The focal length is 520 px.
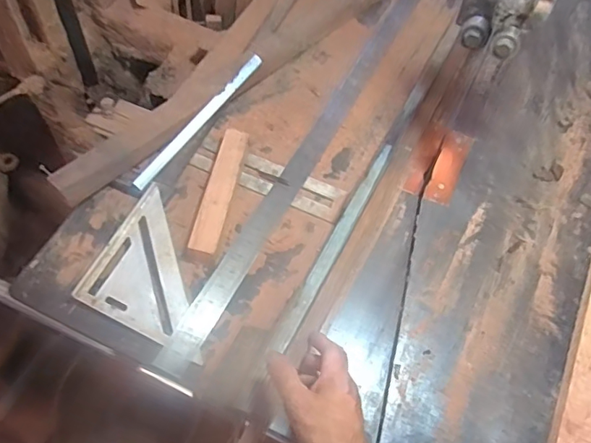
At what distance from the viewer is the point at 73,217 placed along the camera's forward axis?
0.717 m

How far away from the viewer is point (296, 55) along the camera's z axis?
92.6 centimetres

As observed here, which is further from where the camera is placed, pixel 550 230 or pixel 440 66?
pixel 440 66

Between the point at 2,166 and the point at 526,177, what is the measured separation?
3.898 ft

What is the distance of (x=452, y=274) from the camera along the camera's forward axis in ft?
2.325

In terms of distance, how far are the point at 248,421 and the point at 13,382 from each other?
3.144 ft

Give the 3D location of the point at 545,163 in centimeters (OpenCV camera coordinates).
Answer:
(38.9, -8.9, 82.5)

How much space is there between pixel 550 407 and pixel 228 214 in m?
0.477

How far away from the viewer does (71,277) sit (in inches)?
26.72

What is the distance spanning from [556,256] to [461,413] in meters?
0.272

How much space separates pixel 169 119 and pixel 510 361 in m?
0.569

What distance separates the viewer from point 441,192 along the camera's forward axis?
2.569 feet

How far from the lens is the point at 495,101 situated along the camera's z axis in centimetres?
89.5

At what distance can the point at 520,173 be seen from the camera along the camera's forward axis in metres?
0.812

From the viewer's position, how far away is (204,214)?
70.9cm

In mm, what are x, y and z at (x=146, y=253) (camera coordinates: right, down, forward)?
(-196, 42, 677)

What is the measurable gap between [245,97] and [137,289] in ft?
1.240

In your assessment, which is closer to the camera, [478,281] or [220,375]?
[220,375]

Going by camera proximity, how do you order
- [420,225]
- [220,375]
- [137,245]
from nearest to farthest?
[220,375] < [137,245] < [420,225]

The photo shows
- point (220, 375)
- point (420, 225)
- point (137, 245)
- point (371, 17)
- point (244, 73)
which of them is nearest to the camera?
point (220, 375)

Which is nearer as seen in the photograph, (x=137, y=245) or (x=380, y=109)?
(x=137, y=245)

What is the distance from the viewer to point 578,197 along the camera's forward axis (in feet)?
2.596

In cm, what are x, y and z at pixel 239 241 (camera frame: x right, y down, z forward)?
(-7.7, 2.9, 71.3)
